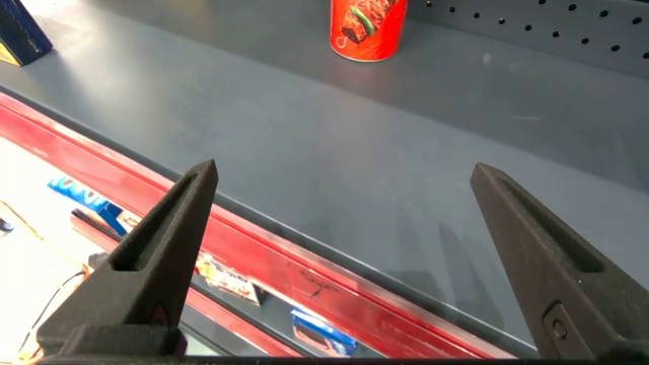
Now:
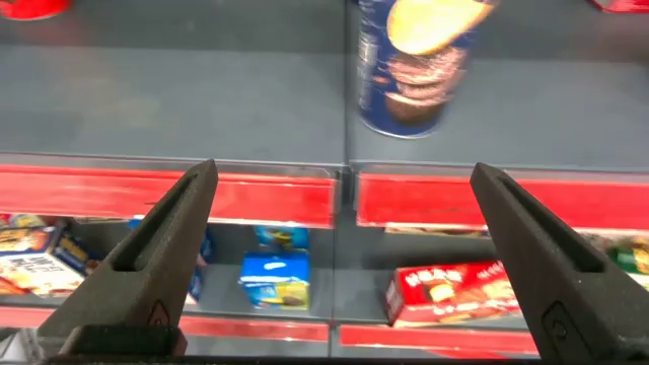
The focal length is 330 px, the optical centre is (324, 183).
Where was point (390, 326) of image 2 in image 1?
out of view
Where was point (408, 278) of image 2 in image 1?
out of view
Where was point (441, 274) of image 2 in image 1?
out of view
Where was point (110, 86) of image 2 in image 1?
[465, 175]
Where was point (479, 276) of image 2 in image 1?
out of view
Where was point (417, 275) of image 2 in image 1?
out of view
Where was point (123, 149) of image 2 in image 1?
[510, 300]
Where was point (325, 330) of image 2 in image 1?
out of view
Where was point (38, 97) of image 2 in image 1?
[379, 161]
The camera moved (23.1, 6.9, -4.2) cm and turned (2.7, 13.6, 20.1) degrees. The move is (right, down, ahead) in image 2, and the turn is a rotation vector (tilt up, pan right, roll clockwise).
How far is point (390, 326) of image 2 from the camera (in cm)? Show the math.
Same point in image 1: out of view, so can't triangulate
Depth ≈ 55.6 cm
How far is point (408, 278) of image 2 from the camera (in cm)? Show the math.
Same point in image 1: out of view, so can't triangulate
Depth ≈ 50.2 cm
